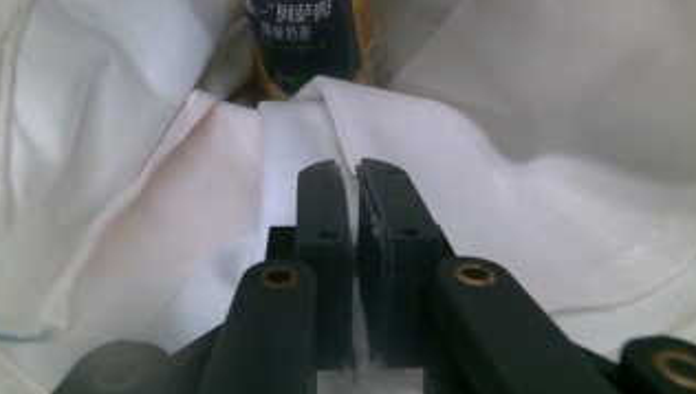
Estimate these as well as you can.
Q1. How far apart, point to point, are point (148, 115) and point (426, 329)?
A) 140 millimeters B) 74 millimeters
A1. A

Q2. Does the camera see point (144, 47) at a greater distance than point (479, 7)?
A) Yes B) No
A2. B

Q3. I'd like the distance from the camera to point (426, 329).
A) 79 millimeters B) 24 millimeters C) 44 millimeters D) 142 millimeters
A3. A

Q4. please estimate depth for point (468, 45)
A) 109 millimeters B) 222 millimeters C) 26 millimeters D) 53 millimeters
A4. B

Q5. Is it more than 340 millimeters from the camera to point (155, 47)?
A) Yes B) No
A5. B

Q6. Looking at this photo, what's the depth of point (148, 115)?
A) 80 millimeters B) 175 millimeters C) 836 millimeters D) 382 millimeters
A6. B

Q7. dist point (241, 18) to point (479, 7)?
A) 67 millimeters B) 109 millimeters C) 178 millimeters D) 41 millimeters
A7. B

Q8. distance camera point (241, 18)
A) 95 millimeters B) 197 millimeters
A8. B

